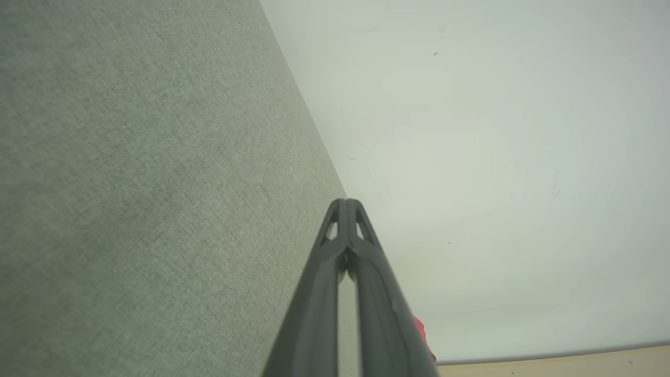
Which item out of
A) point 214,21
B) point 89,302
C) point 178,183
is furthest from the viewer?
point 214,21

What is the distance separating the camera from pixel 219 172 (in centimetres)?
19.0

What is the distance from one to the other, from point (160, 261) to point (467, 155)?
2.212 feet

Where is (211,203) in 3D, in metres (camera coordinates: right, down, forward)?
(-0.089, 0.003, 0.177)

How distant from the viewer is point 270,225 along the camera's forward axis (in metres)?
0.232

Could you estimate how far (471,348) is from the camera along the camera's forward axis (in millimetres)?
1121

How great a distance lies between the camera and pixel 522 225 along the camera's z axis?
0.739 m

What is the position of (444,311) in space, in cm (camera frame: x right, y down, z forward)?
(43.1, 45.4, 100.2)

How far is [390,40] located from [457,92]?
186 millimetres

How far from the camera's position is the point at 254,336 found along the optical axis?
0.189m

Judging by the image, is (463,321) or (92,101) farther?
(463,321)

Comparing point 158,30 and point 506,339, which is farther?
point 506,339

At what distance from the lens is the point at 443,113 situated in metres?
0.588

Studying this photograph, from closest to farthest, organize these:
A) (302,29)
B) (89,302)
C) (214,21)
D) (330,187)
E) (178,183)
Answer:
1. (89,302)
2. (178,183)
3. (214,21)
4. (330,187)
5. (302,29)

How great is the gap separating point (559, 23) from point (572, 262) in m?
0.727

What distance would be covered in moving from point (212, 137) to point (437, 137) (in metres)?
0.559

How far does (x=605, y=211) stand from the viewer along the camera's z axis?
676 mm

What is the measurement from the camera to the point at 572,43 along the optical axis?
0.475 meters

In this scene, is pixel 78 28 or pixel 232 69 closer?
pixel 78 28

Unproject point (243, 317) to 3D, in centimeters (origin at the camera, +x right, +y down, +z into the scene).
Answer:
(-6.9, 8.7, 18.4)

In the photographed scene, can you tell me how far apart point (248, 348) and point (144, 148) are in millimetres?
152

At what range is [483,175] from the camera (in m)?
0.664
